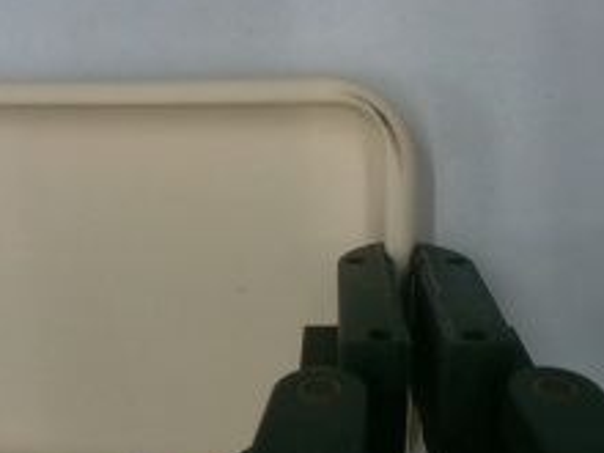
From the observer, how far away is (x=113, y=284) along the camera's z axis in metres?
0.12

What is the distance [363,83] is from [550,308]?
0.05 m

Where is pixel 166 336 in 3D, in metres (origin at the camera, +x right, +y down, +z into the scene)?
(-0.025, 0.021, 0.114)

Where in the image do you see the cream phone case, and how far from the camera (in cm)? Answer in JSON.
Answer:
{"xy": [100, 295], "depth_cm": 11.7}

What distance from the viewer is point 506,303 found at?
0.11 m

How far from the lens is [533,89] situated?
0.344 ft

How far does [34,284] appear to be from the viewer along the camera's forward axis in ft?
0.40

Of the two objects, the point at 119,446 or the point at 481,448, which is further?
the point at 119,446

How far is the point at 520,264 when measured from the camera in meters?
0.11

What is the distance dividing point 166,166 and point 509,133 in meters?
0.06

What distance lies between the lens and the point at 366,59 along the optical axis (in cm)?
11.2

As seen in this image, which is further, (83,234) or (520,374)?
(83,234)

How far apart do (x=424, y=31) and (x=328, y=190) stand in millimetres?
36

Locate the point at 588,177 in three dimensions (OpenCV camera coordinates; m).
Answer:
(0.052, -0.009, 0.104)

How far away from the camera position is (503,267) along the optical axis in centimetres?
10.9

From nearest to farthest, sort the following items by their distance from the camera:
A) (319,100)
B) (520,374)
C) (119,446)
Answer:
(520,374) < (319,100) < (119,446)

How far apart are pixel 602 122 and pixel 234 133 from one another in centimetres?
6.5

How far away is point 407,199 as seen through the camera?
9.7cm
